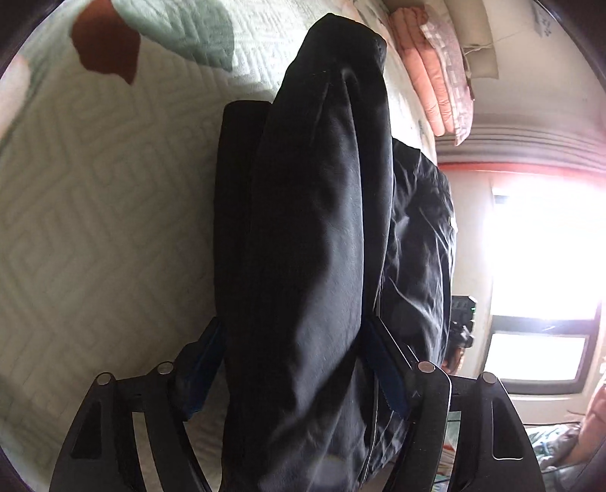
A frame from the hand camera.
i need the depth for the point at <285, 234>
(Unit: cm) Use a full sentence.
The camera is separated from the point at <285, 234> by 8.0 cm.
What's the camera's distance to the point at <270, 60> in cm? Tell me briefly.
The point at <270, 60> is at a depth of 16.2 cm.
So how far away from us is the point at <205, 149> in this picture in cm? Use a full sentence.
The distance from the camera to the point at <205, 149> is 13.3 cm.
Is the point at <463, 161> nearer the camera than the point at <281, 139>, or is it the reverse? Use a full sentence.
Between the point at <281, 139> and the point at <463, 161>, the nearer to the camera turns out to be the point at <281, 139>.
At what distance from the camera does the point at <459, 131> appear in cm? Use a full sentence.
From the viewpoint of this photo, the point at <459, 131> is 90.4 cm away.
How far away from the viewer does the point at <301, 274> sit in cm? Use a full sentence.
From the lens, the point at <301, 274> is about 7.7 cm away.
Measure the straight-line distance from the point at <301, 274> to the point at <270, 60>. (Unit: cm) Use a full sentence.
In the real scene, the point at <301, 274> and the point at <270, 60> are separated by 21.3 cm, point to point.
